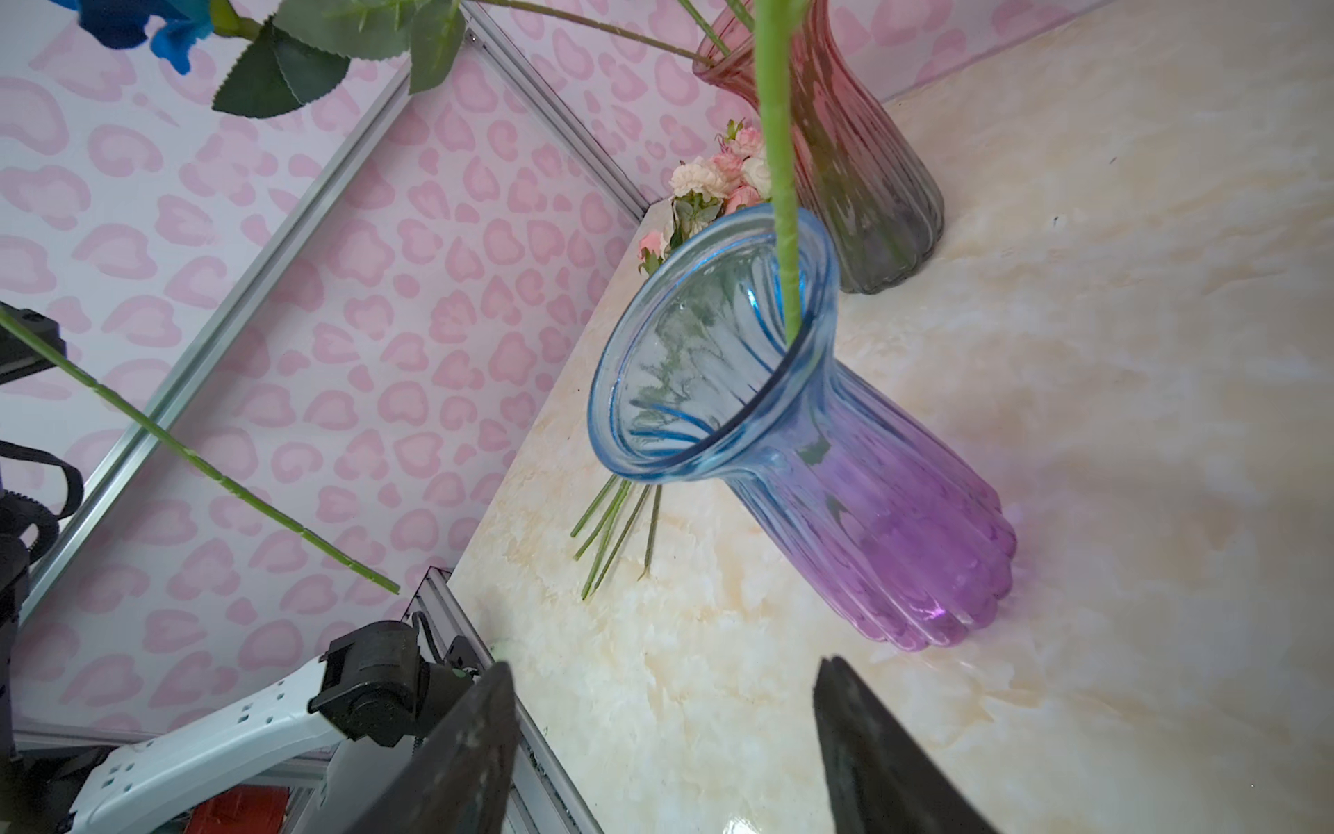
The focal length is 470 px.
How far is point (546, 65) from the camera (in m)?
0.757
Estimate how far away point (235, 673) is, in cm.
64.6
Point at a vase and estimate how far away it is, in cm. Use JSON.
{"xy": [877, 464], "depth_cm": 17.8}
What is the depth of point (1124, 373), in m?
0.252
